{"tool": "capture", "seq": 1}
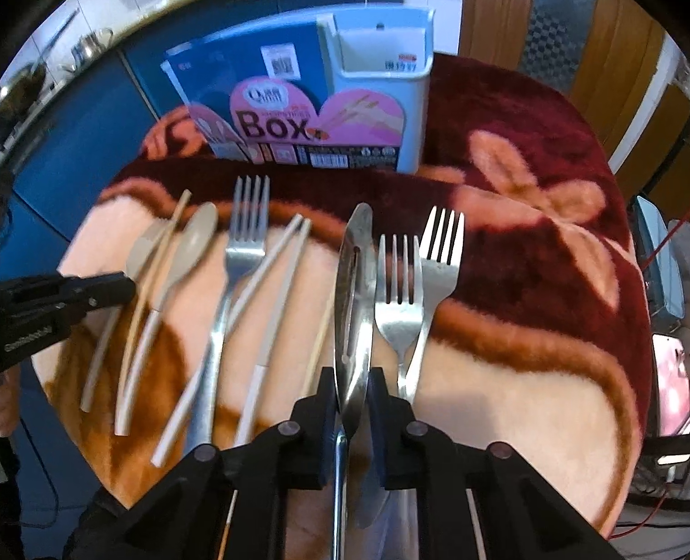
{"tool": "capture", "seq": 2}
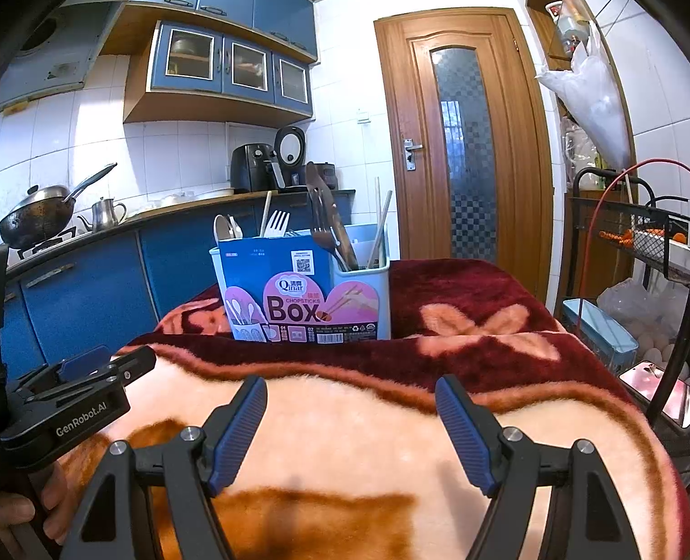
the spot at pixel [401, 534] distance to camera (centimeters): 8.5
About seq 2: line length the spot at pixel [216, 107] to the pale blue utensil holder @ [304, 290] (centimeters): 133.0
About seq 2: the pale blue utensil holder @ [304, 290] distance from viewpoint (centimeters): 26.0
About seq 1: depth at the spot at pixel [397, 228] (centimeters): 15.7
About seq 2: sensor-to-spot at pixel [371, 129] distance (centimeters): 144.8
